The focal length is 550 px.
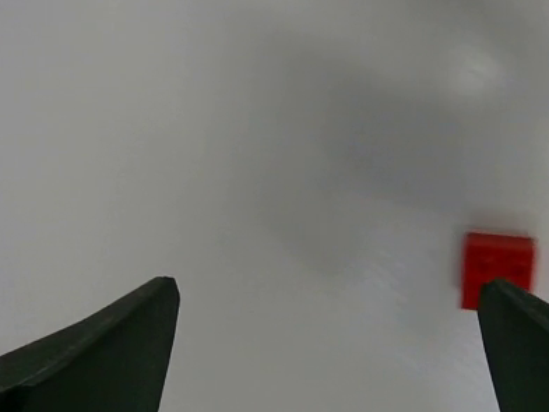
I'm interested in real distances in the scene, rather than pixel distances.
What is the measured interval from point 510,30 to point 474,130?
0.148 feet

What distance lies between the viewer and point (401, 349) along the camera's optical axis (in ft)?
0.922

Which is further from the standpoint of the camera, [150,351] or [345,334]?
[345,334]

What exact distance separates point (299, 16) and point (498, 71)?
94mm

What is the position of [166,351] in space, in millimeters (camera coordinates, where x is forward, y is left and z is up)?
(144, 27, -37)

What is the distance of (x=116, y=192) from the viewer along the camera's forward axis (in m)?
0.327

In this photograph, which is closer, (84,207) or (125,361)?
(125,361)

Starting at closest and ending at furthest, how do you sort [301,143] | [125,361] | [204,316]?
[125,361], [301,143], [204,316]

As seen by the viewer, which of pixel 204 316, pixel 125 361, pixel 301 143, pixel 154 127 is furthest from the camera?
pixel 204 316

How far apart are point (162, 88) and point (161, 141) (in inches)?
1.12

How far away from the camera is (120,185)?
324 millimetres

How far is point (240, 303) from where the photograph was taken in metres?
0.313

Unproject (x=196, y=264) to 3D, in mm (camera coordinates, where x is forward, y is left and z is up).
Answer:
(318, 44, -33)

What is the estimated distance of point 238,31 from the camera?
0.890 ft

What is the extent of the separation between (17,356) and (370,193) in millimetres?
194

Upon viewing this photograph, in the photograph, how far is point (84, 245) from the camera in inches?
13.64

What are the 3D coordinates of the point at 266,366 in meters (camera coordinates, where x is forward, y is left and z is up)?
(0.318, 0.004, -0.092)

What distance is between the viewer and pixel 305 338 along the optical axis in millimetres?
303

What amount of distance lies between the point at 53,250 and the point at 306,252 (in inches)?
6.63

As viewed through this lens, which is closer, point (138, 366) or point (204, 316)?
point (138, 366)

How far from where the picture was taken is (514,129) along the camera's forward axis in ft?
0.760

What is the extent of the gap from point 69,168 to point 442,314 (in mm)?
227

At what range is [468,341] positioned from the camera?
0.871 feet
